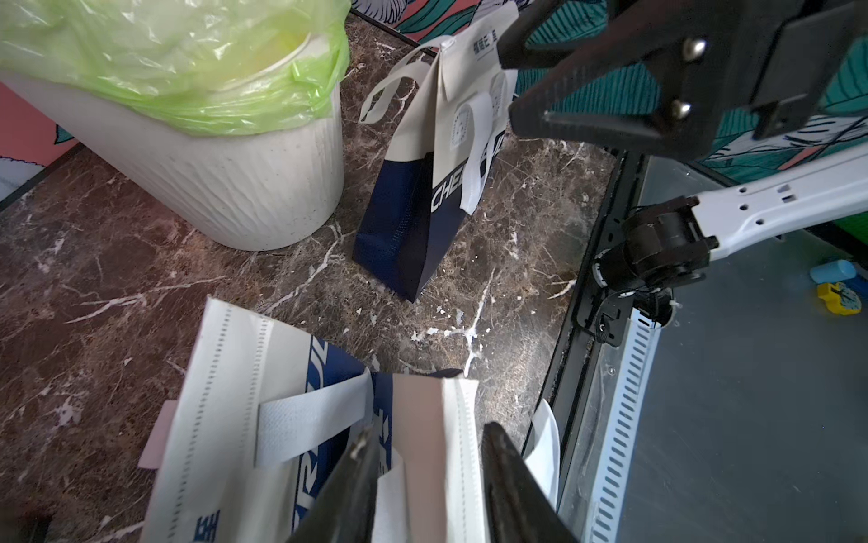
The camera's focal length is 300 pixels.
Would moving the gripper 10 cm in its pointing direction leave it still before the white ribbed bin at <254, 189>?
A) Yes B) No
-> A) Yes
In the left-right direction, how far is the white ribbed bin at <254, 189> from the fingers?
A) left by 16.3 cm B) right by 16.3 cm
-> A) left by 16.3 cm
Please tell me if, in the camera image, the end effector must shift up or down to be aimed at the white ribbed bin at <254, 189>.
A) up B) down
-> A) up
